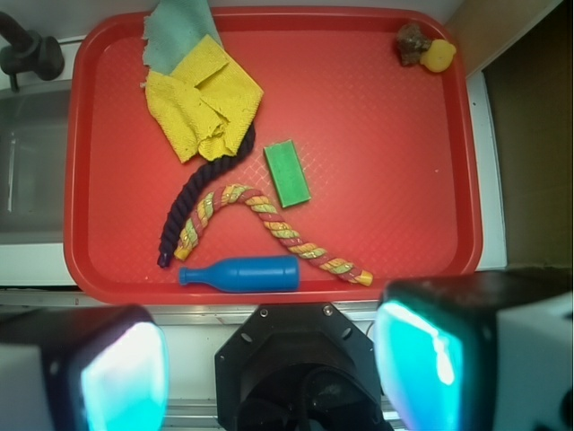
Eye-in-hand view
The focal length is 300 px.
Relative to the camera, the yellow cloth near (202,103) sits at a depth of 279 millimetres.
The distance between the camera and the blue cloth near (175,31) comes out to 289 millimetres.
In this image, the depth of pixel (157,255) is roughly 292 millimetres.
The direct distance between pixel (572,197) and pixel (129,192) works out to 409 millimetres.
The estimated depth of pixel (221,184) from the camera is 297 millimetres.
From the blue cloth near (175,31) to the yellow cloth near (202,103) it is 87 millimetres.
